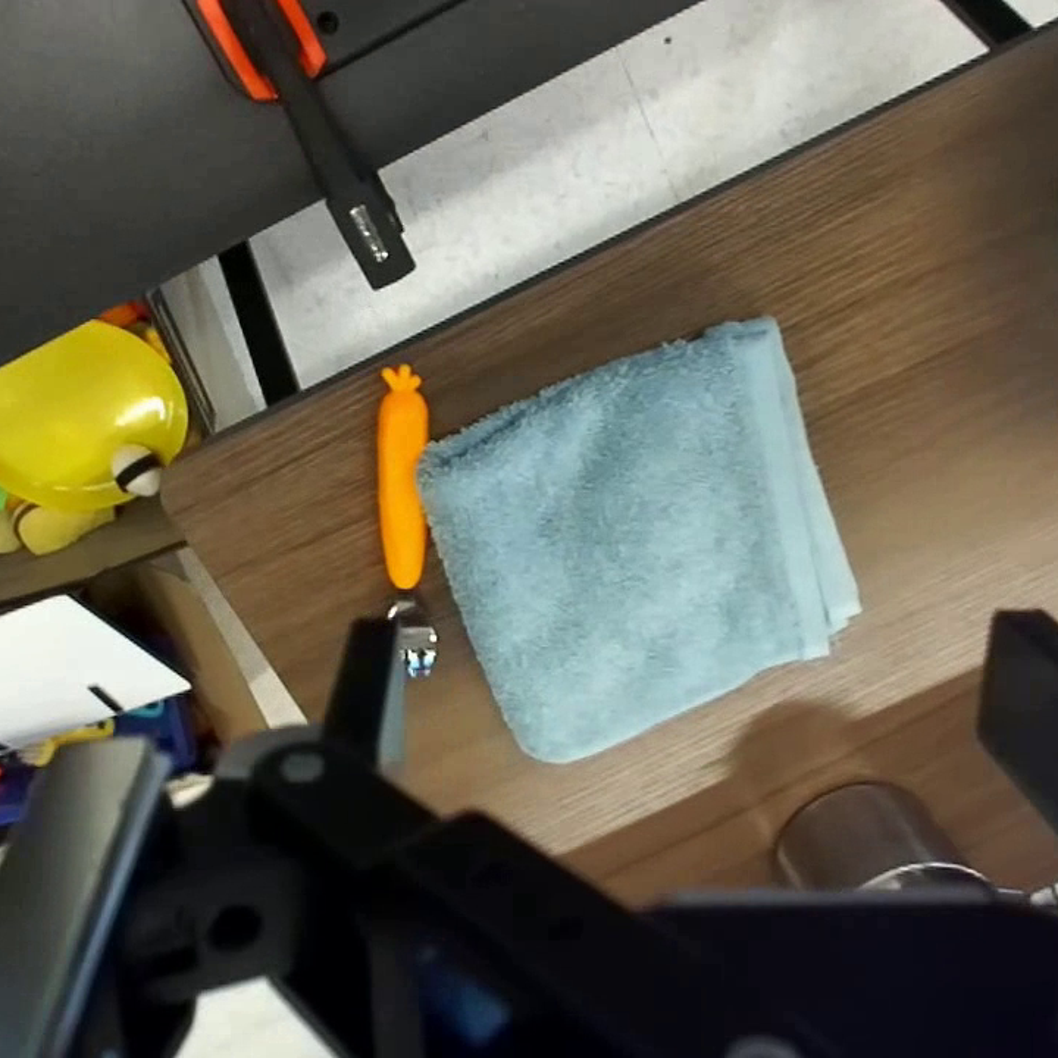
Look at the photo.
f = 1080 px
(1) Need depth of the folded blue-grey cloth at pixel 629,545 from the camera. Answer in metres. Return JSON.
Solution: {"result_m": 0.454}
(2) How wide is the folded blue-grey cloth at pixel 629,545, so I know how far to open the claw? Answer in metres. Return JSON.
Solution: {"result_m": 0.164}
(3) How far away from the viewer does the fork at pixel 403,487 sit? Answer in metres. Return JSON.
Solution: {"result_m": 0.438}
